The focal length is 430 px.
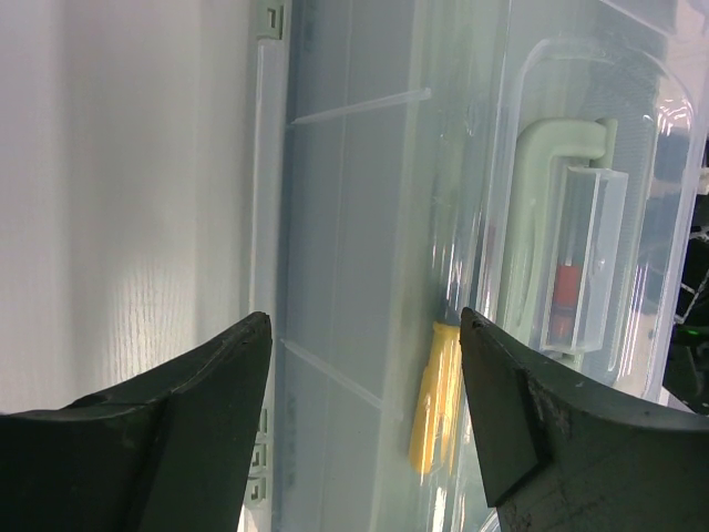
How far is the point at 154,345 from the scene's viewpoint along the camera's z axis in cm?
29.5

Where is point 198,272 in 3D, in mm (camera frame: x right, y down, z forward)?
(-113, 4, 301)

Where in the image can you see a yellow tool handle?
(434, 399)

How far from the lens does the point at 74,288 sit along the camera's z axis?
0.27 meters

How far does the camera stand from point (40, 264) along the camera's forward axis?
0.25 meters

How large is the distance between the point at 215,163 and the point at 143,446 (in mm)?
257

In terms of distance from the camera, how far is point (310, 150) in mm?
203

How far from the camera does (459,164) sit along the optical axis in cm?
15.5

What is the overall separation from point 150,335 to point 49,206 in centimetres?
10.0

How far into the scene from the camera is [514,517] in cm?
9.3

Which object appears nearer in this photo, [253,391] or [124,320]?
[253,391]

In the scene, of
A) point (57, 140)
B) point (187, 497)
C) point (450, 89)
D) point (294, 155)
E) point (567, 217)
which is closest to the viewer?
point (187, 497)

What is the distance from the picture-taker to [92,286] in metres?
0.27

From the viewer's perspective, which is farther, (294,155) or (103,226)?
(103,226)

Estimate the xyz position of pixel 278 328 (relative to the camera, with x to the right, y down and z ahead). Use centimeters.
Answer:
(-4.4, 3.3, 23.3)

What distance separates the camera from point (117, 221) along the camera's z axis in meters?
0.27

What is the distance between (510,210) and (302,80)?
0.375 feet

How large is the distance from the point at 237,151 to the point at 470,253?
20.0 centimetres
